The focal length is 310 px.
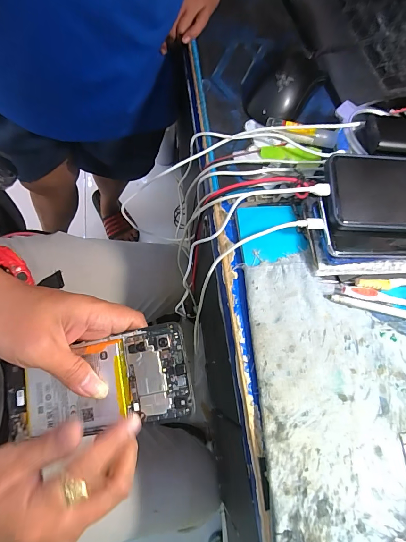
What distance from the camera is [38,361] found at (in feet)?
0.75

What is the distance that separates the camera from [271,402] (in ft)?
0.95

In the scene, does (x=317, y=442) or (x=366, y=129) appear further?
(x=366, y=129)

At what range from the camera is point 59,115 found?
0.50 metres

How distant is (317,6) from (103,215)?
900mm

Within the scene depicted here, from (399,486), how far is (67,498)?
0.28m

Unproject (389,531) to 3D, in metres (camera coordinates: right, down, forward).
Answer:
(0.159, 0.223, 0.268)

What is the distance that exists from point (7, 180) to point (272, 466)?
49.2 centimetres

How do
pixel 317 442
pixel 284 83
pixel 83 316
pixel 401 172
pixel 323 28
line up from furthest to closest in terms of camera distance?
1. pixel 323 28
2. pixel 284 83
3. pixel 401 172
4. pixel 317 442
5. pixel 83 316

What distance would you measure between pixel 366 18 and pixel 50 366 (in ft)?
1.92

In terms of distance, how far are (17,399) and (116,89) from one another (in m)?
0.42

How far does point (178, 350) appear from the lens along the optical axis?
0.816ft

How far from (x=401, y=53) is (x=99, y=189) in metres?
0.97

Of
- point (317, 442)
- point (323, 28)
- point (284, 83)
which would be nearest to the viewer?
point (317, 442)

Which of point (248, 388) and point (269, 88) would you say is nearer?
point (248, 388)

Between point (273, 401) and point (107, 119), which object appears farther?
point (107, 119)

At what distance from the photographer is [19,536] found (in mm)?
193

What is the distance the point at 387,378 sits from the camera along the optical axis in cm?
31.2

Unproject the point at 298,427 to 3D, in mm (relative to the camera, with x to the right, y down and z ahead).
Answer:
(87, 144, 285)

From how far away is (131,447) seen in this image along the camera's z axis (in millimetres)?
243

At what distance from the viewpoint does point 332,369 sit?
307mm

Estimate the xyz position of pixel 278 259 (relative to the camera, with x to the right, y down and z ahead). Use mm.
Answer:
(80, -11, 334)

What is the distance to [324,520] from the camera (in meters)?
0.26
